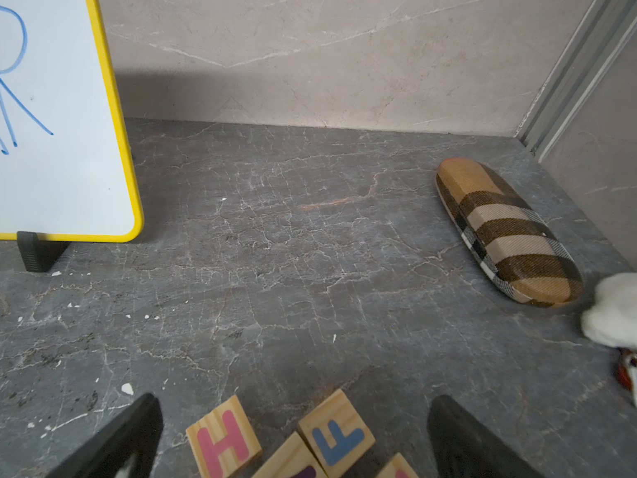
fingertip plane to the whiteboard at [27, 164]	5.6 inches
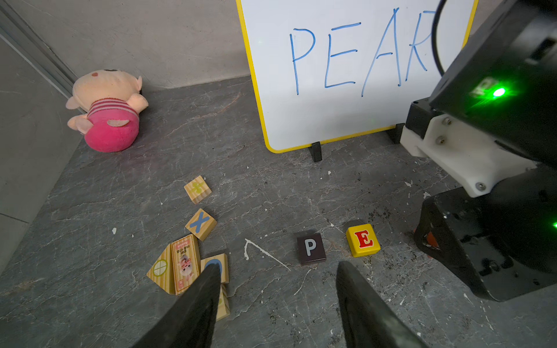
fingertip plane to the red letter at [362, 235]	4.4 inches
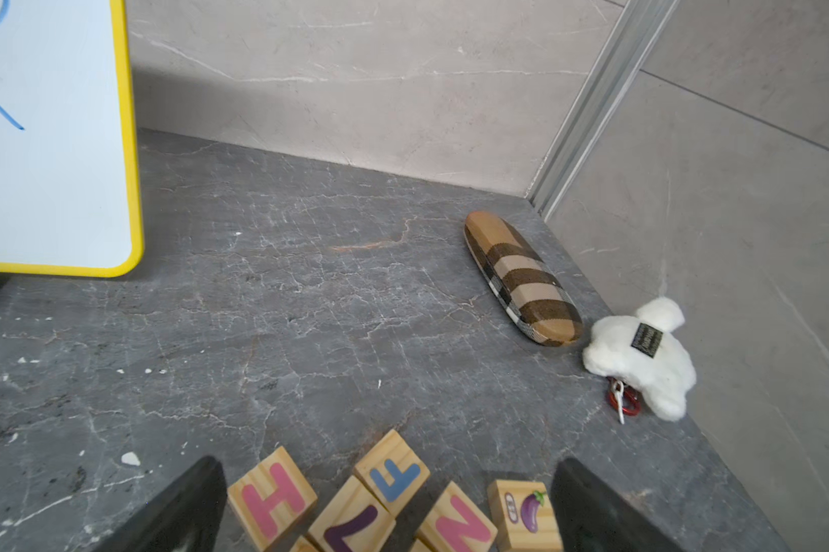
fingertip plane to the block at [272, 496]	1.4 inches
